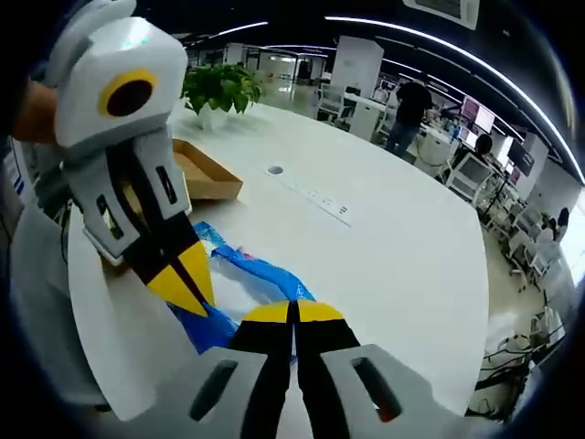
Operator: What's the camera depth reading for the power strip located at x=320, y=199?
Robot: 444 mm
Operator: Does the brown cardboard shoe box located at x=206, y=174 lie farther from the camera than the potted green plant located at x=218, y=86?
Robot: no
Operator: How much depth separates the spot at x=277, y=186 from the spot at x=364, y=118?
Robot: 2128 mm
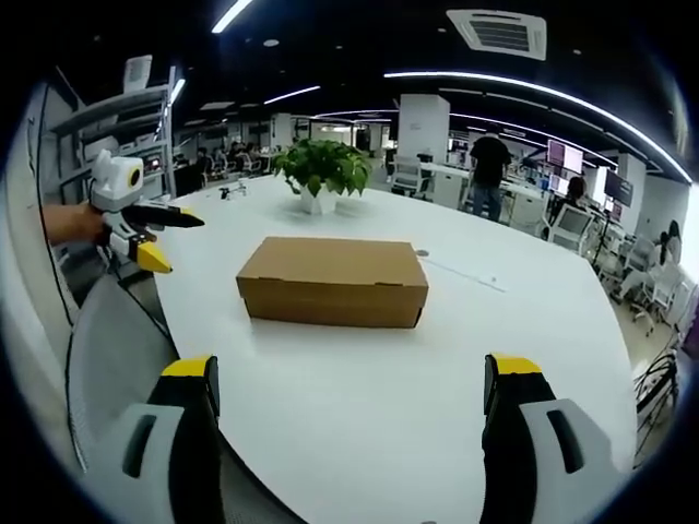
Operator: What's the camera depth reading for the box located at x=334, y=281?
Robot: 332 mm
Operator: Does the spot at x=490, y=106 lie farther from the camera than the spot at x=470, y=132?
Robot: no
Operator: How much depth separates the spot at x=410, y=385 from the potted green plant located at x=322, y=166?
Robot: 482 mm
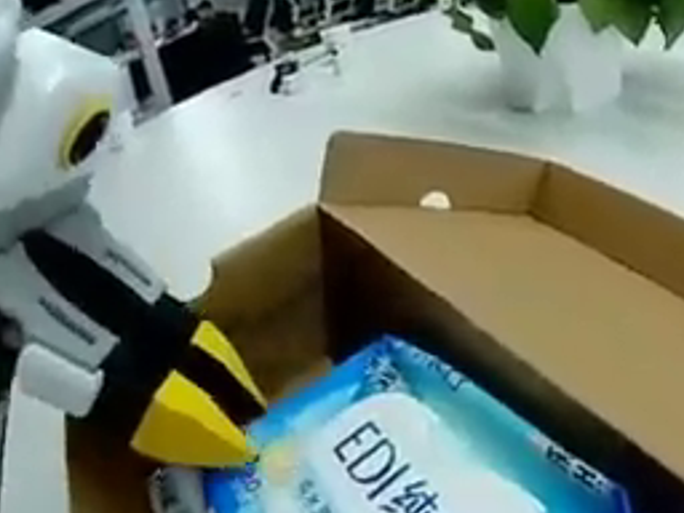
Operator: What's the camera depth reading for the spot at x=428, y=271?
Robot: 218 mm
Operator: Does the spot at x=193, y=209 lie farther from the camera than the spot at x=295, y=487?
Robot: yes
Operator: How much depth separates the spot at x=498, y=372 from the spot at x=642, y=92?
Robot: 424 mm
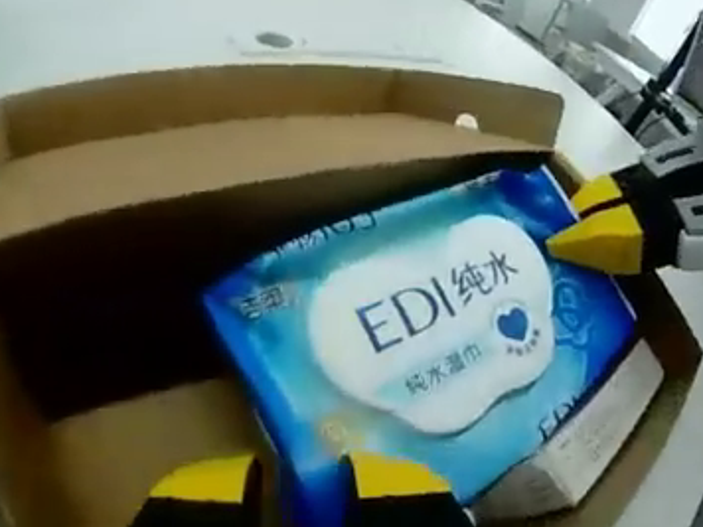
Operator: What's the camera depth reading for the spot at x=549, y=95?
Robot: 234 mm
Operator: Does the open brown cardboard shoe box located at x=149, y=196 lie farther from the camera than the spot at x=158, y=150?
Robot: no
